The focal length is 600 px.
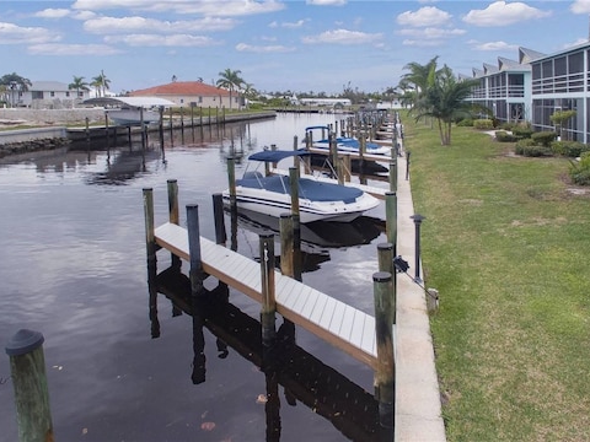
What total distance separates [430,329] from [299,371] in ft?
8.17

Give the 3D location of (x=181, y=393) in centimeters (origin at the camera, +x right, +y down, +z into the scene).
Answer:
(-193, 293, 1022)

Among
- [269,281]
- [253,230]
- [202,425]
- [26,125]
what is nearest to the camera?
[202,425]

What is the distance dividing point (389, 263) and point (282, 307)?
225 cm

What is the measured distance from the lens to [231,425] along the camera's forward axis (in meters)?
9.17

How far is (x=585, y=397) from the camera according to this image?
793 cm

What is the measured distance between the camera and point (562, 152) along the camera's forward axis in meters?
30.6

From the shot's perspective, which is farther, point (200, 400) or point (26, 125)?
point (26, 125)

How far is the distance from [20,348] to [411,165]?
30904mm

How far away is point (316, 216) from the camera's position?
2136cm

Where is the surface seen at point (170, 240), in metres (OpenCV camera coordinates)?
(-3.46, 0.53, 16.70)

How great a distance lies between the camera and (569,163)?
2670 centimetres

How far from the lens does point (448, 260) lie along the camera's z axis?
14523 mm

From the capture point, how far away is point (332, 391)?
33.6 ft

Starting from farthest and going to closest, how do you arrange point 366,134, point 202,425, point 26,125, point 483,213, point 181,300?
point 26,125, point 366,134, point 483,213, point 181,300, point 202,425

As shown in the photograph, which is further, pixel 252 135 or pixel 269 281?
pixel 252 135

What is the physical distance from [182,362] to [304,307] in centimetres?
262

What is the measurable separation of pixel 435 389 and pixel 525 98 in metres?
45.8

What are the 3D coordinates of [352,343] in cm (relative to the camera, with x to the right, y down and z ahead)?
(90, 194, 959)

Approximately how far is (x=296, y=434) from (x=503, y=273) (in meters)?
6.25

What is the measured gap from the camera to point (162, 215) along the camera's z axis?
2483 centimetres

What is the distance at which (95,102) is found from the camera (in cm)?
6666

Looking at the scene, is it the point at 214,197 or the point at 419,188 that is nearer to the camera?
the point at 214,197
